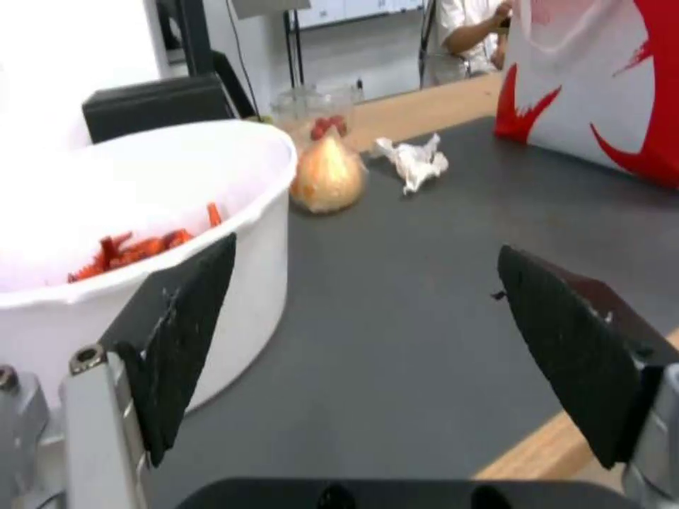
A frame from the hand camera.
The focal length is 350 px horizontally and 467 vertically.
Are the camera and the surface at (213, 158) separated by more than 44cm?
No
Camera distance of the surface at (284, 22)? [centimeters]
245.2cm
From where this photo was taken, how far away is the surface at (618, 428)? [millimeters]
77mm
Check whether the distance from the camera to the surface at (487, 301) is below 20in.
Yes
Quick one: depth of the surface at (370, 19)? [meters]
2.993m
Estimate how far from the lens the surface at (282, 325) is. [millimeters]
268mm
